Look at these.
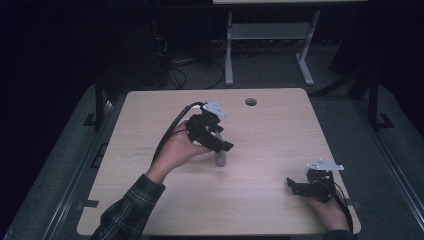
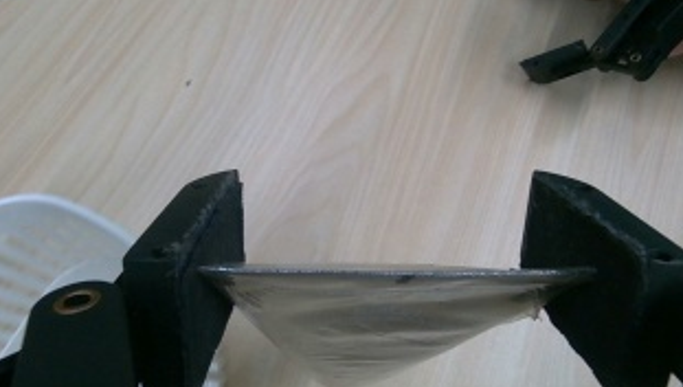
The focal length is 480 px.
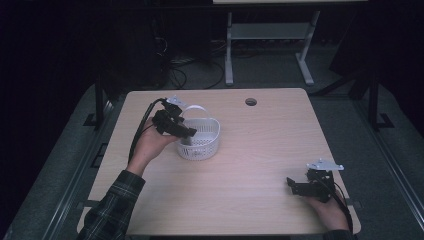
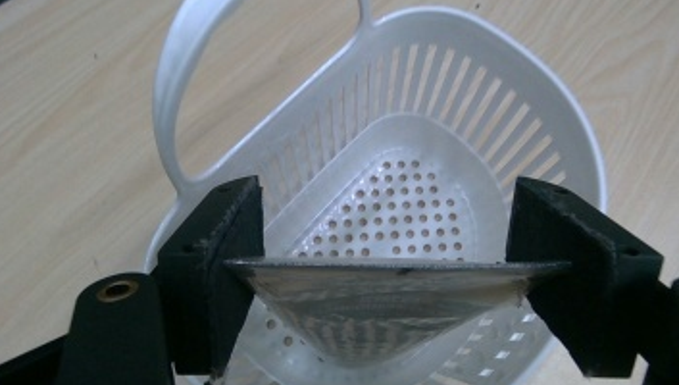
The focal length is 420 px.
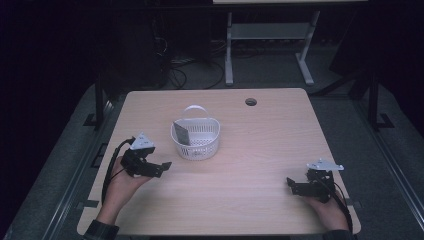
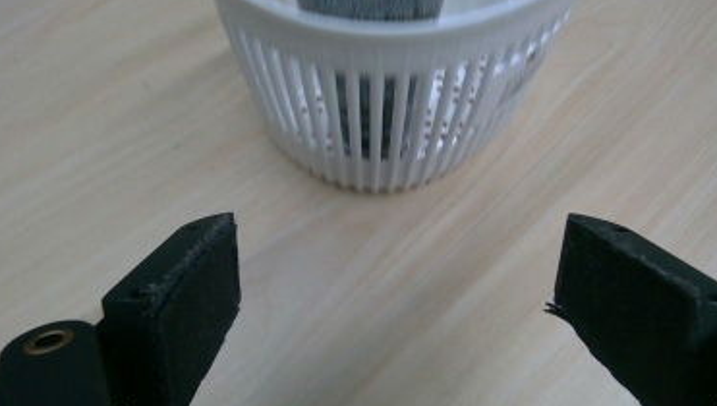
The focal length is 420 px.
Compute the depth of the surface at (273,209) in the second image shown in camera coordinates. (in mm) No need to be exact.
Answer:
Its depth is about 281 mm.
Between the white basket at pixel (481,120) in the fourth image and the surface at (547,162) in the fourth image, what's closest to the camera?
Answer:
the surface at (547,162) in the fourth image
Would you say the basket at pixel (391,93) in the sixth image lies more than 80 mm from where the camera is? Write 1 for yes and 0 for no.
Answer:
1
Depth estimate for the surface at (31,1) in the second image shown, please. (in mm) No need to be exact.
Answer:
Depth: 328 mm.
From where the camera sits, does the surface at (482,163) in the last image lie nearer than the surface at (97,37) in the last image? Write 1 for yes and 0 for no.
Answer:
1
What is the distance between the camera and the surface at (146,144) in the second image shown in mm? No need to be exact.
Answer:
About 293 mm.
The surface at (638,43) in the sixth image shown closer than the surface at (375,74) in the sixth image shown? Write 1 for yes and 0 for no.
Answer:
0
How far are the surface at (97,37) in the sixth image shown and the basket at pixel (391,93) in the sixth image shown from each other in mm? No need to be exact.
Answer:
~233 mm
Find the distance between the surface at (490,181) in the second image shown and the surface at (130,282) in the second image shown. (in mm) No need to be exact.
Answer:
Straight line: 259 mm.
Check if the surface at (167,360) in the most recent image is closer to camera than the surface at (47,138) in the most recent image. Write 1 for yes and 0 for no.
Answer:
1
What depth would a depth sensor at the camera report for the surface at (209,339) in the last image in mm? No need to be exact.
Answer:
82 mm or so.
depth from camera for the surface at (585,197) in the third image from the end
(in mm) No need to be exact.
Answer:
It's roughly 143 mm from the lens.
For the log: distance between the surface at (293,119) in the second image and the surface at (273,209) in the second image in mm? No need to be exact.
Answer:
Roughly 62 mm.
